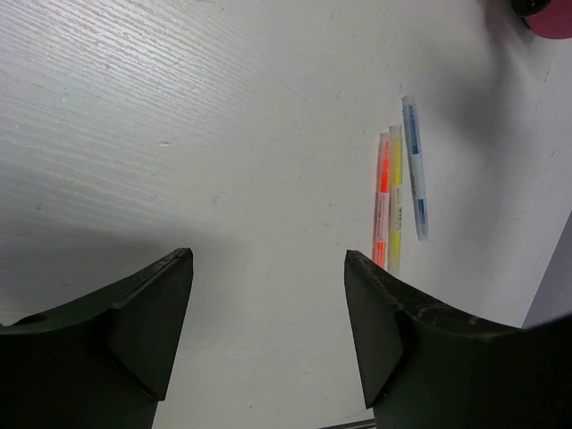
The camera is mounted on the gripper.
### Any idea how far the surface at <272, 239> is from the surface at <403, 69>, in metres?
approx. 0.183 metres

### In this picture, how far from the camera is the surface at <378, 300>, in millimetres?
approx. 95 millimetres

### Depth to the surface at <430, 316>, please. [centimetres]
approx. 7.7 centimetres

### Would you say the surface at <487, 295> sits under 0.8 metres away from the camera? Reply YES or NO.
YES

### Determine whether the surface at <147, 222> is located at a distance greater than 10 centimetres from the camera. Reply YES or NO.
YES

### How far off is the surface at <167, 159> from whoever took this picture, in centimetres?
approx. 21.0 centimetres

